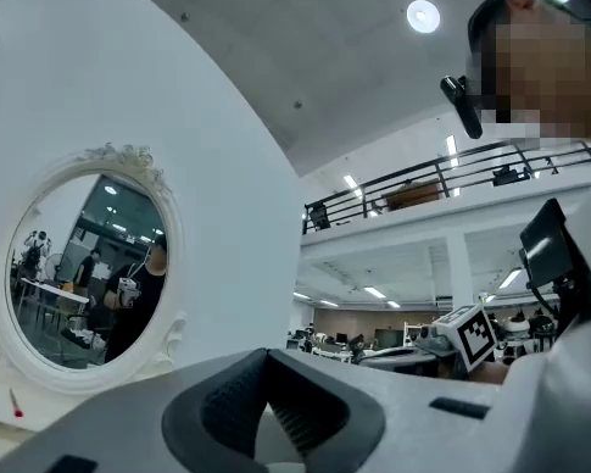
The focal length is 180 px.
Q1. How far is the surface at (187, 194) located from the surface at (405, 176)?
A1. Somewhere around 413.0 cm.

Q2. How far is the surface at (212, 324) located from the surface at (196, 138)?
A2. Somewhere around 70.9 cm.

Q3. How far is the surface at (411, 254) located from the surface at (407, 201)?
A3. Somewhere around 86.2 cm.

